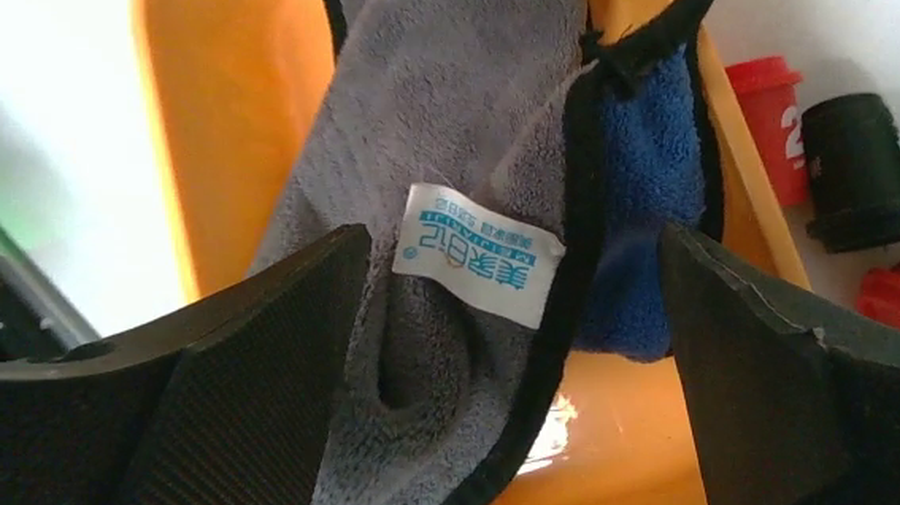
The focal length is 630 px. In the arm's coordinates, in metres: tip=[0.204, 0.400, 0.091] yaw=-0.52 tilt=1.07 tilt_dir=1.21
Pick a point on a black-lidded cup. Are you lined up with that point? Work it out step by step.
Black-lidded cup: pixel (869, 196)
Where the gripper would land, going straight down: (488, 243)
Error right in the image ~ 0.094 m
Error up in the image ~ 0.012 m
Image right, in the arm's axes = (cos(yaw), sin(yaw)) = (cos(-0.52), sin(-0.52)) = (0.868, -0.497)
Image up, in the arm's axes = (-sin(yaw), cos(yaw)) = (0.497, 0.868)
Move = error right * image right + error up * image up = 0.094 * (0.868, -0.497) + 0.012 * (0.497, 0.868) = (0.088, -0.036) m
Goal = tip + move = (0.204, 0.400) + (0.088, -0.036) = (0.292, 0.364) m
Distance to move = sqrt(0.088**2 + (-0.036)**2) = 0.095 m
Lined up (within 0.02 m)? 0.095 >= 0.02, so no
